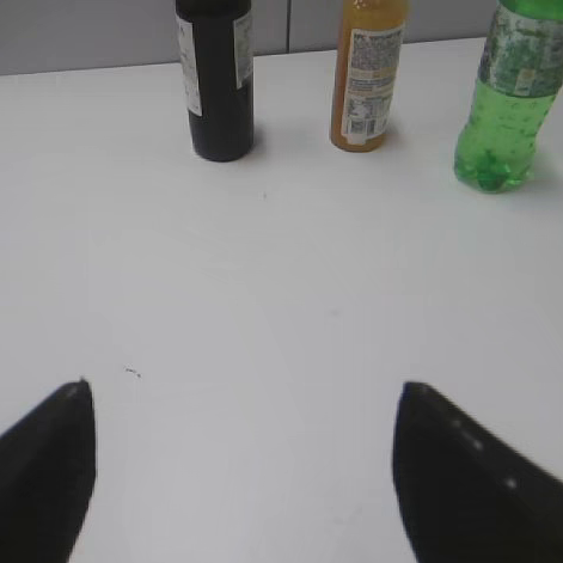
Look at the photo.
Aiming the tool tip at the sprite bottle at (534, 36) without moving forward requires 7.5 in to the right and 3.2 in up.
To face the dark wine bottle at (213, 26) head-on, the hand should translate 0.7 in to the left and 3.5 in up.
To bring the tool in line with the juice bottle at (373, 23), nudge it right.
